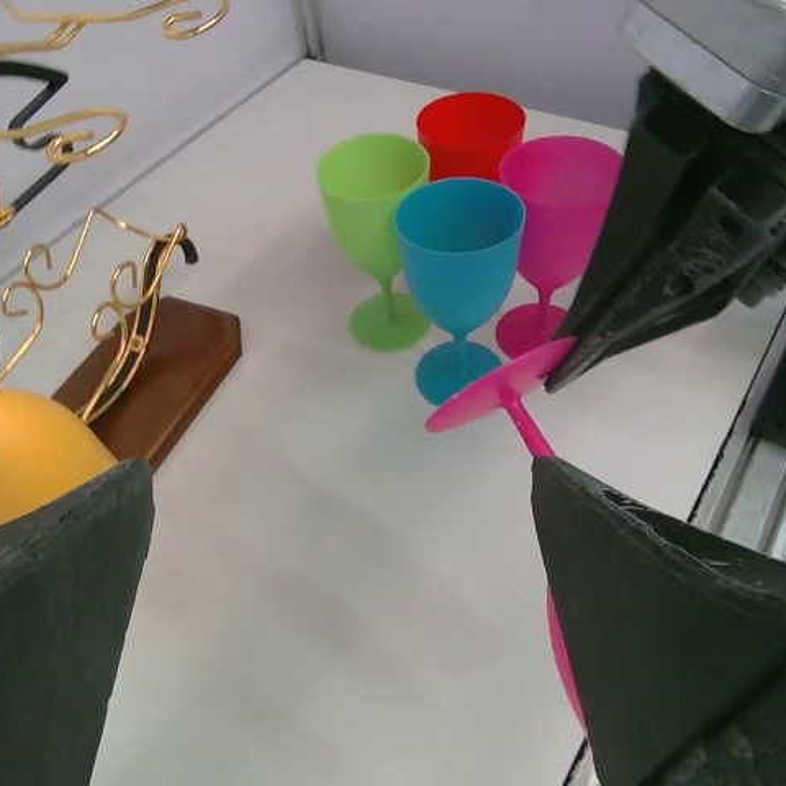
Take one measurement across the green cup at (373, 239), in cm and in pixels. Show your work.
Real size ≈ 18.2 cm
Edges: (373, 135), (373, 349)
Apparent size = 349 - 135 = 214 px
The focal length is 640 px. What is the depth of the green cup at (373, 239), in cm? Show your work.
Distance from the camera = focal length * real size / apparent size = 640 * 18.2 / 214 = 54.4 cm
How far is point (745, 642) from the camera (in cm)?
7.0
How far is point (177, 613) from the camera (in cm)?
44.8
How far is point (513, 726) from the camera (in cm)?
37.7
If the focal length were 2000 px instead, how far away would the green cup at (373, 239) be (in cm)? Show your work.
Distance from the camera = focal length * real size / apparent size = 2000 * 18.2 / 214 = 170.1 cm
